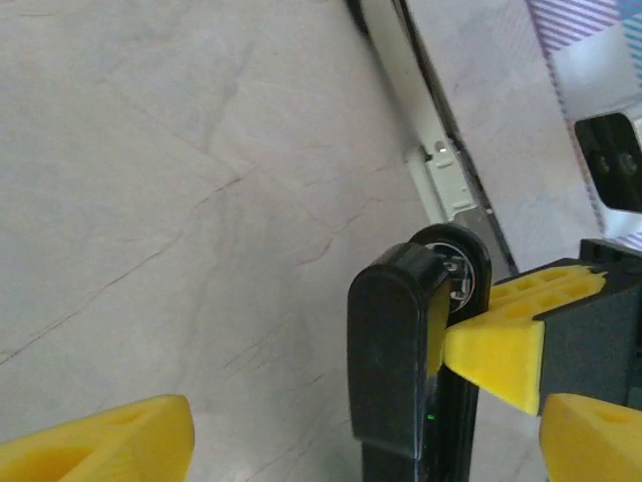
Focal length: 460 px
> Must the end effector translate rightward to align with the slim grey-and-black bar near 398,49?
Yes.
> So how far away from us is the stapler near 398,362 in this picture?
0.137 meters.
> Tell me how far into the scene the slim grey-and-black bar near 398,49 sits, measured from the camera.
0.258 meters.
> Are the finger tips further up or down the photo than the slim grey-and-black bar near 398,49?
Down.
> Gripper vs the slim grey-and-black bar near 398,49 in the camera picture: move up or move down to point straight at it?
Up.
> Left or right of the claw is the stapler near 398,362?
Right.
